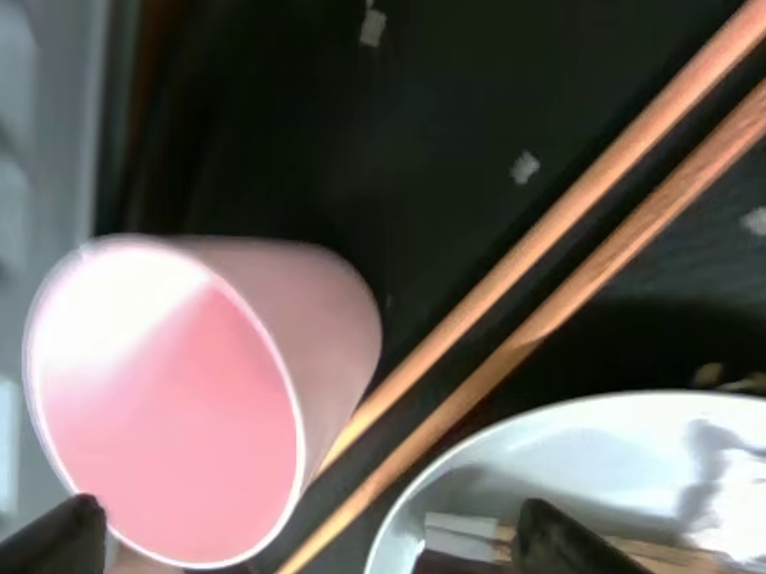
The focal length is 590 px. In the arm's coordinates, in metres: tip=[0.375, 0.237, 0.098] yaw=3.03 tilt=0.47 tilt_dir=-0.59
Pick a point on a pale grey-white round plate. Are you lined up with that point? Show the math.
Pale grey-white round plate: at (613, 455)
Where the gripper would land: (440, 361)
Gap right in the image ~ 0.051 m
Gap up in the image ~ -0.020 m
Image right, in the arm's axes = (cos(yaw), sin(yaw)) = (cos(3.03), sin(3.03)) = (-0.994, 0.111)
Image up, in the arm's axes = (-sin(yaw), cos(yaw)) = (-0.111, -0.994)
Move = gap right * image right + gap up * image up = 0.051 * (-0.994, 0.111) + (-0.020) * (-0.111, -0.994) = (-0.048, 0.026) m
Goal = tip + move = (0.375, 0.237) + (-0.048, 0.026) = (0.327, 0.263) m
Length of the move = sqrt((-0.048)**2 + 0.026**2) = 0.055 m
Lined up (within 0.02 m)? 0.055 >= 0.02, so no
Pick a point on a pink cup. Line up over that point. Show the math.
Pink cup: at (179, 446)
Where the gripper would land: (440, 361)
Gap right in the image ~ -0.059 m
Gap up in the image ~ -0.018 m
Image right, in the arm's axes = (cos(yaw), sin(yaw)) = (cos(3.03), sin(3.03)) = (-0.994, 0.111)
Image up, in the arm's axes = (-sin(yaw), cos(yaw)) = (-0.111, -0.994)
Move = gap right * image right + gap up * image up = -0.059 * (-0.994, 0.111) + (-0.018) * (-0.111, -0.994) = (0.061, 0.011) m
Goal = tip + move = (0.375, 0.237) + (0.061, 0.011) = (0.436, 0.248) m
Length of the move = sqrt(0.061**2 + 0.011**2) = 0.062 m
Lined up before the move (within 0.02 m)? 0.062 >= 0.02, so no
